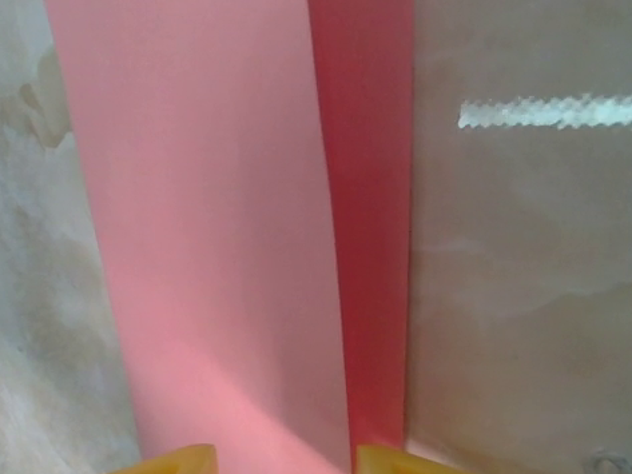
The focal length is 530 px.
The distance between the lens and the surface at 270,71 is 9.5 cm.
Looking through the camera, the surface at 453,355 is about 8.9 cm away.
Seen from the camera, the surface at 567,14 lies at a depth of 6.9 cm.
Along the camera's viewing axis, the surface at 475,257 is 8.3 cm out.
